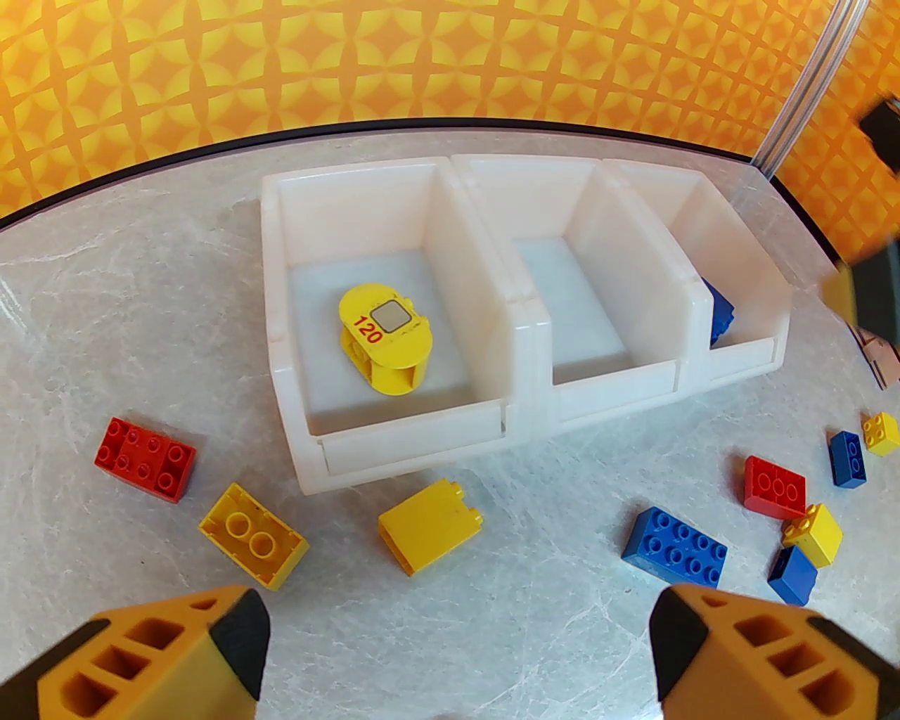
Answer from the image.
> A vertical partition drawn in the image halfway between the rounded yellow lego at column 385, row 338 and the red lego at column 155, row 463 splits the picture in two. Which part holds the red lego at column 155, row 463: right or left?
left
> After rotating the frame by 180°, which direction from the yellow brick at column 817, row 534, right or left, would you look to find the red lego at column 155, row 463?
right
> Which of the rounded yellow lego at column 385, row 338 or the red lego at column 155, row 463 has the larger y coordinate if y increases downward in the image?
the red lego
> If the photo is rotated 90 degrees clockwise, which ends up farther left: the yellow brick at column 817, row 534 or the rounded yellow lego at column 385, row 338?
the yellow brick
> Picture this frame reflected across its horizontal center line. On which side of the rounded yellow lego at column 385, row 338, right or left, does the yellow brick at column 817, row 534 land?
right
